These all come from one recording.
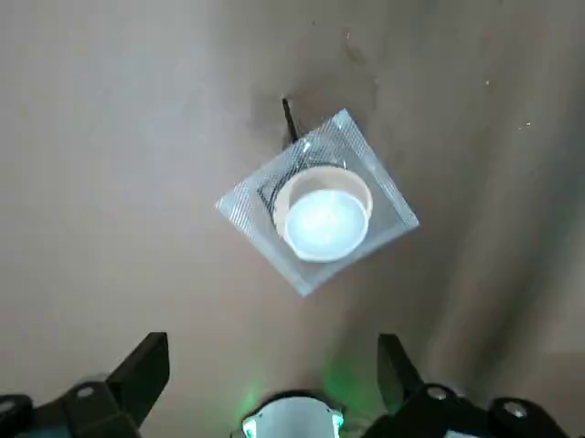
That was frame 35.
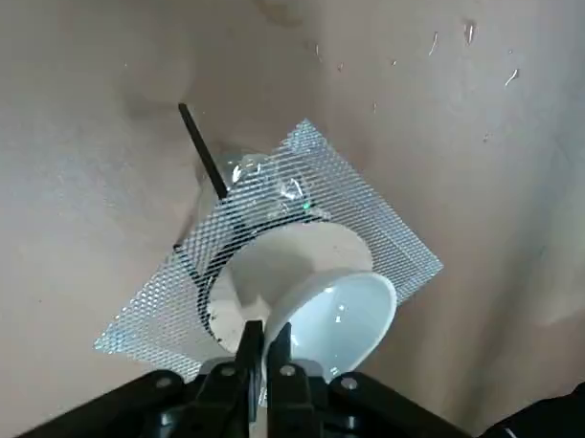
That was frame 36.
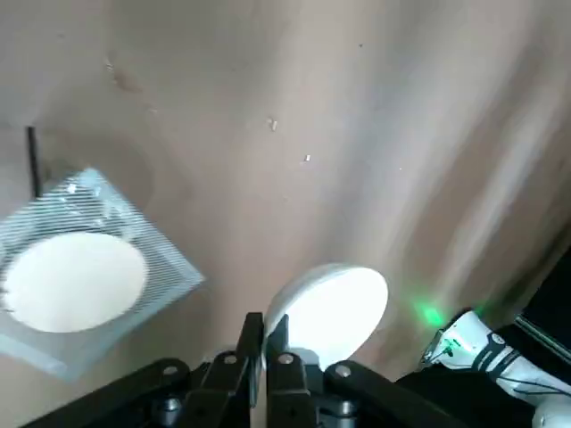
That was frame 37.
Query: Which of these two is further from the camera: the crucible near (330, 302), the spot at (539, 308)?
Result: the spot at (539, 308)
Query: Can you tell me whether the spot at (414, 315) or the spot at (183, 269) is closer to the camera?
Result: the spot at (183, 269)
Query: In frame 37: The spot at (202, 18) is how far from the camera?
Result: about 30.2 centimetres
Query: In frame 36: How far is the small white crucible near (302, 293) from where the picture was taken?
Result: about 13.9 centimetres
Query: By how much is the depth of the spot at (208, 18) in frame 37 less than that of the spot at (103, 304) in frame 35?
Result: 17.0 centimetres
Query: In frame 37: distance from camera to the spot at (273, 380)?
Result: about 9.7 centimetres
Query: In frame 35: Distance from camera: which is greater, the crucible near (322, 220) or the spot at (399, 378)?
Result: the crucible near (322, 220)
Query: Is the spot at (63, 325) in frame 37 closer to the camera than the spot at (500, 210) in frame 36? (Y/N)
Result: Y
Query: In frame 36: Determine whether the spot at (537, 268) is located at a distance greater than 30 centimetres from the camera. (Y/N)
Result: Y
